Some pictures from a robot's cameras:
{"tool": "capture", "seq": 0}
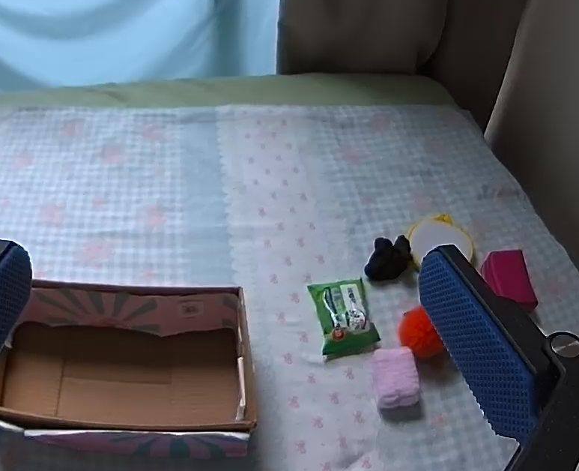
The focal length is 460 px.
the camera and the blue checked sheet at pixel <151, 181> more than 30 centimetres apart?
yes
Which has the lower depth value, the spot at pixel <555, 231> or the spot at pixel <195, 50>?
spot at pixel <555, 231>
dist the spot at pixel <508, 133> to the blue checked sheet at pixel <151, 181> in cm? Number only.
84.8
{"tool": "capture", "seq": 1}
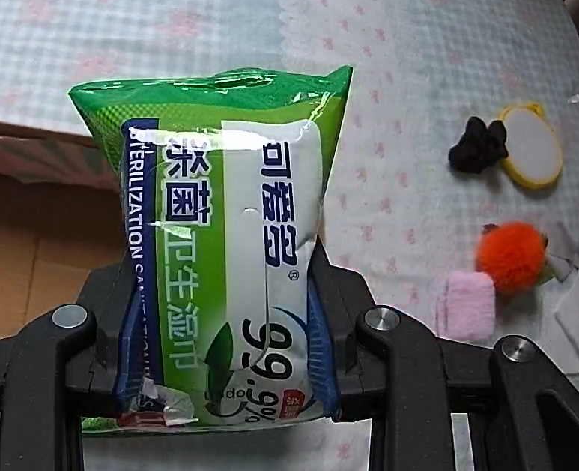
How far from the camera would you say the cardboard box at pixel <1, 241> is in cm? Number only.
35.5
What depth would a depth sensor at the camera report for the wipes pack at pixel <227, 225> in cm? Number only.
9.8
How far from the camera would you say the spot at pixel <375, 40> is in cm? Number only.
51.2
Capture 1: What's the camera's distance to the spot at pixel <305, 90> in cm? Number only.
11.2
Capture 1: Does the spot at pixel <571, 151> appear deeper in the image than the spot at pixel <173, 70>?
yes
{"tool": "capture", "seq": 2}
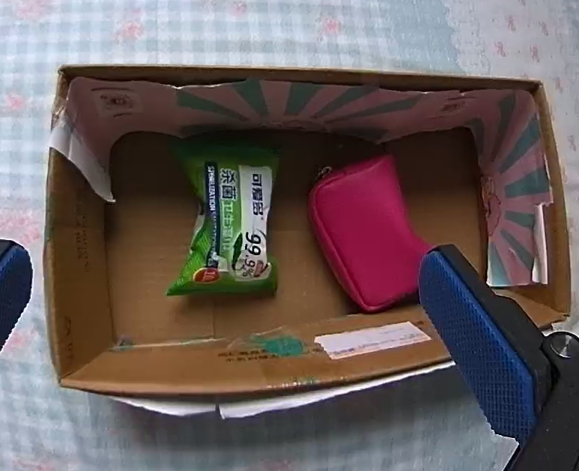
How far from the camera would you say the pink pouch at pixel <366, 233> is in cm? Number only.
30.7
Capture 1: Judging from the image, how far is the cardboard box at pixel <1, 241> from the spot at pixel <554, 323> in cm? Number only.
58.4
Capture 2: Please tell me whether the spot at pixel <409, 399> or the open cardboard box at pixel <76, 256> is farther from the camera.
spot at pixel <409, 399>
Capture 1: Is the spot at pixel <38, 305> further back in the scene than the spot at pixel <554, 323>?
no
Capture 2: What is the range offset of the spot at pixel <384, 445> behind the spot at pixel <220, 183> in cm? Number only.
6.2
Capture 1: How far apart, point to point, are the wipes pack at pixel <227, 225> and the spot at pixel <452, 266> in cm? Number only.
41.8
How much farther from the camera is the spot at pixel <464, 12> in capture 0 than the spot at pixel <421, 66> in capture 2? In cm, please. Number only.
53.9
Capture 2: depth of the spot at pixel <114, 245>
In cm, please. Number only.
30.8
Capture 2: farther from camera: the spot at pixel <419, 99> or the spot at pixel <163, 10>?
spot at pixel <163, 10>
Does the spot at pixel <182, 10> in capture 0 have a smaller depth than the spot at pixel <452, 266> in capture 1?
no
